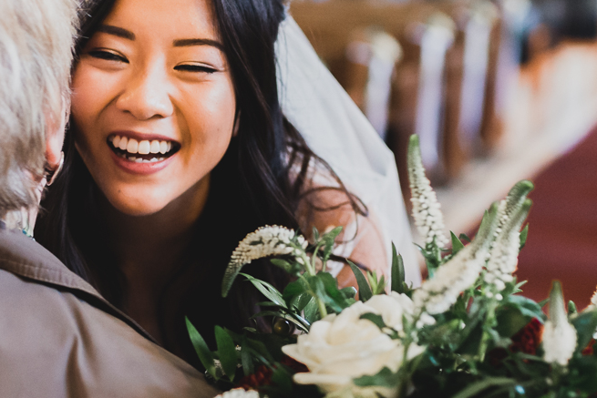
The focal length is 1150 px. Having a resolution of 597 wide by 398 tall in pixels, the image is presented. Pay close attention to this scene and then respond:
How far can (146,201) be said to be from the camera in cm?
170

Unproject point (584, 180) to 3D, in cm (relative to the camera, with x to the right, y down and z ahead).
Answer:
(186, -11, 778)

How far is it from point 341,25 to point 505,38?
1.71 meters

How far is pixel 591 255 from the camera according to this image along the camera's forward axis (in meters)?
5.99

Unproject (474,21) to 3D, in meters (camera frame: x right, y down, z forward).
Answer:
(1.15, -1.17, 7.86)

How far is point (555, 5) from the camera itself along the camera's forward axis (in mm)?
14546

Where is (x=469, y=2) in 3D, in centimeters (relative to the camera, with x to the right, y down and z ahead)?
(129, -150, 907)

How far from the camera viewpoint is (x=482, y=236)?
1.10 metres

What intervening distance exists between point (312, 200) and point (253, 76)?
36 cm

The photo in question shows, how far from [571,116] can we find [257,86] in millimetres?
8790

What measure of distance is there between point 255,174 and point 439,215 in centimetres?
73

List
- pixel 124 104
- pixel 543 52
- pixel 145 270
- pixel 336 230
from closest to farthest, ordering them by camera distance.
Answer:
1. pixel 336 230
2. pixel 124 104
3. pixel 145 270
4. pixel 543 52

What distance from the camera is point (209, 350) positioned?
1.26 m

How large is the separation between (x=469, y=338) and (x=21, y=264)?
1.43ft

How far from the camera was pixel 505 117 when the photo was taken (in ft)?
29.9

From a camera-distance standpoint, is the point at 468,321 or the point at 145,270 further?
the point at 145,270

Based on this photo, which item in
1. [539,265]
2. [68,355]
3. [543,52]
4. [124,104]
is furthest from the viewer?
[543,52]

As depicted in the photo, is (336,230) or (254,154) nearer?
(336,230)

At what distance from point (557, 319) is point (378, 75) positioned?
4765 millimetres

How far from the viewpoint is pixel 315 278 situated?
49.6 inches

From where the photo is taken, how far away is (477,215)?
21.0 feet

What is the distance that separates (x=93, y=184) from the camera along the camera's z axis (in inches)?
76.9
